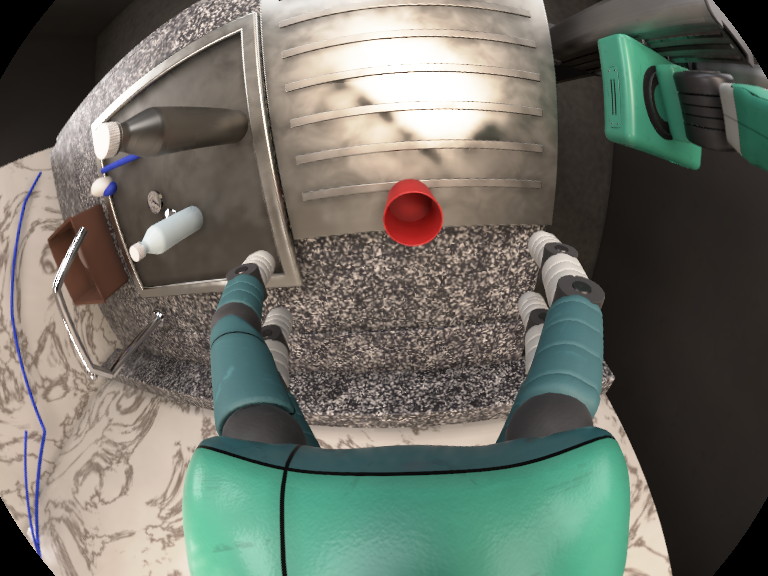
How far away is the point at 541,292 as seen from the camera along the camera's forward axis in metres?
1.577

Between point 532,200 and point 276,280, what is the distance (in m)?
0.537

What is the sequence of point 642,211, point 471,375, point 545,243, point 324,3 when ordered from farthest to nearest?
point 642,211, point 471,375, point 324,3, point 545,243

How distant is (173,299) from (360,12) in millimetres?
838

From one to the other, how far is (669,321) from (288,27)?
179.7cm

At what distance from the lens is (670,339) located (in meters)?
0.743

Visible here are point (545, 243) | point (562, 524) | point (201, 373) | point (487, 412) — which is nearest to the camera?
point (562, 524)

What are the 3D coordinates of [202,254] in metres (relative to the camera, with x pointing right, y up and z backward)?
(-0.428, 0.079, -0.516)

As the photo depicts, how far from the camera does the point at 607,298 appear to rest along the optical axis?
51.76 inches

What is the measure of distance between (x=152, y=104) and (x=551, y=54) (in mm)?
818

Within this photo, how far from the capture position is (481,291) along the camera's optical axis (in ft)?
1.807

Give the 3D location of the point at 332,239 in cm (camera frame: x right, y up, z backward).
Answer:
(-10.1, 9.5, -50.4)

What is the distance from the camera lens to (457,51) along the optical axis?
0.295 m

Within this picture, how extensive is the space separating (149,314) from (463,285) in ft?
3.249

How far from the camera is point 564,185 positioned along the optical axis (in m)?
1.198

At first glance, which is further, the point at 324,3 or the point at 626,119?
the point at 324,3

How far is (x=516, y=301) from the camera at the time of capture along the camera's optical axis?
56.1 centimetres

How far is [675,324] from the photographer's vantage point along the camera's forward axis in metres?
0.715

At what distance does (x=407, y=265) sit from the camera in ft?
1.728

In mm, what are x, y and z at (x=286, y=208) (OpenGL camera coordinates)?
(-182, 149, -455)

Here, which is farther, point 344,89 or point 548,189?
point 548,189

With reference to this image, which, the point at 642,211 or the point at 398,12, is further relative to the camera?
the point at 642,211

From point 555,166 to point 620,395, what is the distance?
1.666 meters
